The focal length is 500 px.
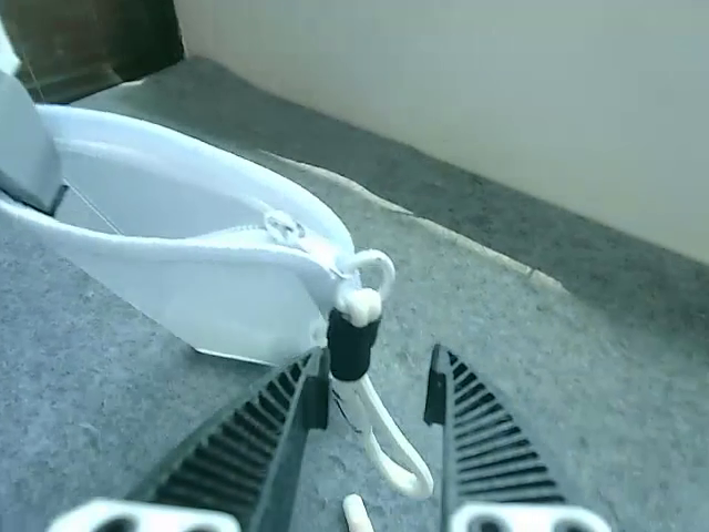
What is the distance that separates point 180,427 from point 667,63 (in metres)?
0.405

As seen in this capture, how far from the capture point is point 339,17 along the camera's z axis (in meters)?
0.489

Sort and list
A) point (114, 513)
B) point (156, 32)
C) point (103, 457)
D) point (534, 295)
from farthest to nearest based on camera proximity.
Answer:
1. point (156, 32)
2. point (534, 295)
3. point (103, 457)
4. point (114, 513)

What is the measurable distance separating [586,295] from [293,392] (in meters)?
0.328

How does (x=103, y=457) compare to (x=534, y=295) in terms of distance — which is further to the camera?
(x=534, y=295)

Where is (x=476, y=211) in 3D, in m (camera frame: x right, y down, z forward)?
(0.099, -0.051, 0.455)

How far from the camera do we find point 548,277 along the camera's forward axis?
0.396 meters

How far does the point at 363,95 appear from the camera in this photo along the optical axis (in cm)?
52.3

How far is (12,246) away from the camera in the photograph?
16.28 inches

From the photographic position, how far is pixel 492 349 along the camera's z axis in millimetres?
347

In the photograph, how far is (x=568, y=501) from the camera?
3.07 inches

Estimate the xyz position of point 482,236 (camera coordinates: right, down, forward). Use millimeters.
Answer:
(98, -26, 430)

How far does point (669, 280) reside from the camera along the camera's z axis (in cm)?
39.6

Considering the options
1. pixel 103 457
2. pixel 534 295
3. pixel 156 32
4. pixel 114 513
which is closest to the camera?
pixel 114 513

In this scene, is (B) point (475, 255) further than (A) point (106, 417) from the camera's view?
Yes

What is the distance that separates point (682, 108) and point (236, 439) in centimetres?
39.3

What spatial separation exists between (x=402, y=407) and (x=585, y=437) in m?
0.111

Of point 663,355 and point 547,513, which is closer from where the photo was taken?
point 547,513

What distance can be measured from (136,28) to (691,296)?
27.29 inches

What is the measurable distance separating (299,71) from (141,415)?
0.402m

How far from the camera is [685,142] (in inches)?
14.64

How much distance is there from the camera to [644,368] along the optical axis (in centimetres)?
33.8

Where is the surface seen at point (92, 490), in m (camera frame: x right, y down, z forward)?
(-0.153, 0.124, 0.277)
